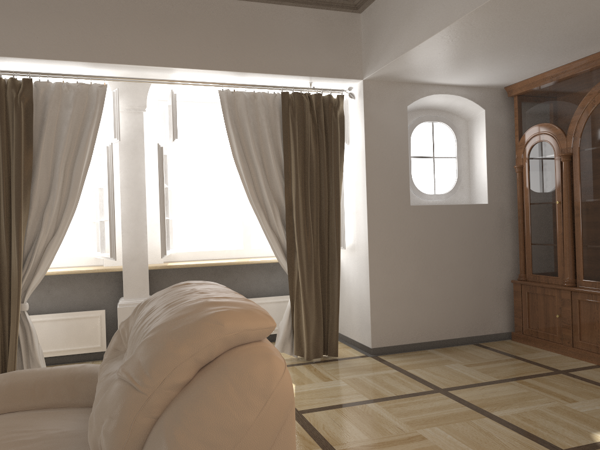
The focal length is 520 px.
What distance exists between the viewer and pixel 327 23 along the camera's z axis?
4.23 metres

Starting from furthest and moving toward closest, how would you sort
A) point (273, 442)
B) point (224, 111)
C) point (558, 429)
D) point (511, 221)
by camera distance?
1. point (511, 221)
2. point (224, 111)
3. point (558, 429)
4. point (273, 442)

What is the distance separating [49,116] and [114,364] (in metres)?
2.53

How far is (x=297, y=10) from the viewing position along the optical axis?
13.6ft

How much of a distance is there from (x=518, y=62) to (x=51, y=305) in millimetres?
4250

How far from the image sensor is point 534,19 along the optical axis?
10.3 ft

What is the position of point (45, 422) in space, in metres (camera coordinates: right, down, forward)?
(-0.85, 0.66, 1.75)

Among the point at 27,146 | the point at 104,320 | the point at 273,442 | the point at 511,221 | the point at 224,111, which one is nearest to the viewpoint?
the point at 273,442

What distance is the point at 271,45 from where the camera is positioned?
4.08 meters

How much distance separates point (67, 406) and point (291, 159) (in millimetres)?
2718

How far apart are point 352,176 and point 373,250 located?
701mm

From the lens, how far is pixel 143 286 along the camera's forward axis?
427cm

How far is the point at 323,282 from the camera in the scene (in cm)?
437

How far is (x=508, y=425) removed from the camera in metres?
2.78

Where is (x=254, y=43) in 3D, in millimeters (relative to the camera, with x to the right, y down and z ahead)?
(-357, -1408, 4035)

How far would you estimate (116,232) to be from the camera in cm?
455

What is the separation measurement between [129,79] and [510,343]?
3.84 metres

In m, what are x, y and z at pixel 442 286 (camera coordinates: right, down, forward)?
(1.25, 0.54, 4.56)

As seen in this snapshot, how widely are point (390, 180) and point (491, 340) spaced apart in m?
1.75

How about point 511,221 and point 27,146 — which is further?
point 511,221

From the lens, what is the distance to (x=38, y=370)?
2.07 meters

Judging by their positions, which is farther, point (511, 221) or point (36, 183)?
point (511, 221)

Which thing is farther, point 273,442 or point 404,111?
point 404,111
